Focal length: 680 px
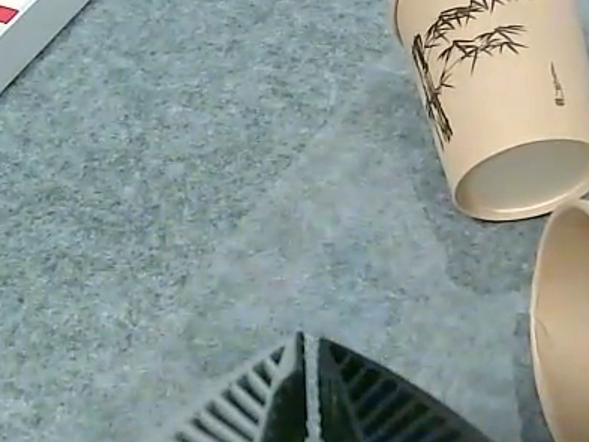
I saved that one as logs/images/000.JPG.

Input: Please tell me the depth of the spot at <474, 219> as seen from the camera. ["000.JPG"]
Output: 25.3 centimeters
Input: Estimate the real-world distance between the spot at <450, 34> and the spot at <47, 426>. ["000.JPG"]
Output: 19.0 centimeters
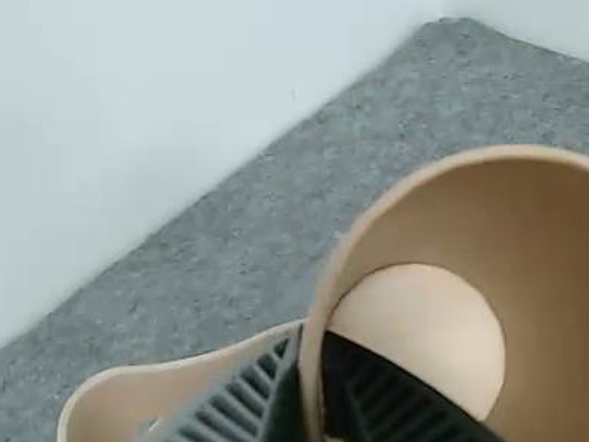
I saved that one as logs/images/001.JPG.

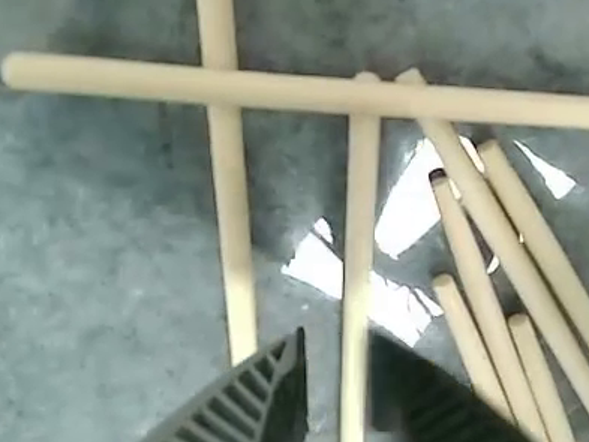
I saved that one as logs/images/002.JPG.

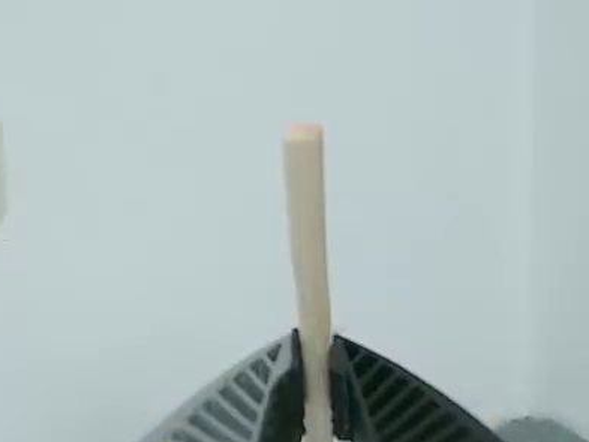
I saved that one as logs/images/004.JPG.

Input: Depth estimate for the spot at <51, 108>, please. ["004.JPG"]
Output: 38.2 centimeters
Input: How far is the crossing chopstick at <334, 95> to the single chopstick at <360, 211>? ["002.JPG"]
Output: 2.5 centimeters
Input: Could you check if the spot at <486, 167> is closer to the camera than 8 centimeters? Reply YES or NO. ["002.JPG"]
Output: NO
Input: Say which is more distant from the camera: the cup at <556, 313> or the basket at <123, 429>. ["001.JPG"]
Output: the basket
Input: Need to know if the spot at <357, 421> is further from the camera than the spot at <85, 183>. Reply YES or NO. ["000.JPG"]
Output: NO
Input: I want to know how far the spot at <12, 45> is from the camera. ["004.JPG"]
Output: 36.7 centimeters
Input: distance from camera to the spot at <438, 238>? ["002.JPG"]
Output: 13.7 centimeters
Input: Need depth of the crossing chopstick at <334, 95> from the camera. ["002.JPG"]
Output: 12.1 centimeters
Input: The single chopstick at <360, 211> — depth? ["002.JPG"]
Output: 13.4 centimeters
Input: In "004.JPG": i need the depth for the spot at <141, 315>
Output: 43.6 centimeters
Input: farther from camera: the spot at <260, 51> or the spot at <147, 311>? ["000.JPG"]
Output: the spot at <260, 51>
